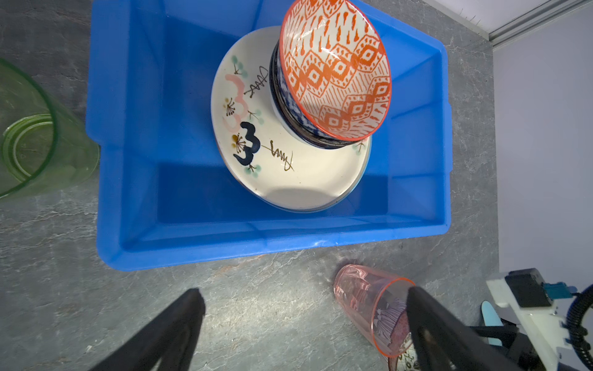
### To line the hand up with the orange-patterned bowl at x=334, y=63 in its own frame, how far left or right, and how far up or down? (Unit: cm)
4.0 cm right; 9.4 cm up.

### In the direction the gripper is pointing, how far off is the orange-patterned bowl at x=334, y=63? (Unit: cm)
19.1 cm.

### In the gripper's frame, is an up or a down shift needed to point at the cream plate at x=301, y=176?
Down.

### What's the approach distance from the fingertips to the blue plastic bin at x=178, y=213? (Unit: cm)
12.9 cm.

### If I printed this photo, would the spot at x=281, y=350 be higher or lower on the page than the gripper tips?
Lower.

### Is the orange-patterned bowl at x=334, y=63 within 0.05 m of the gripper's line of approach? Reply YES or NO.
NO.

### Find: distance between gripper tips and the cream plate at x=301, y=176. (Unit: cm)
17.1 cm.

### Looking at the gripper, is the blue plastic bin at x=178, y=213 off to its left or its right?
Left.

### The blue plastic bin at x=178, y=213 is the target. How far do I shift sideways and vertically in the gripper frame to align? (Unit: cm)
13.1 cm left; 4.2 cm down.

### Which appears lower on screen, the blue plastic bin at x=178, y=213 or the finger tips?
The finger tips.

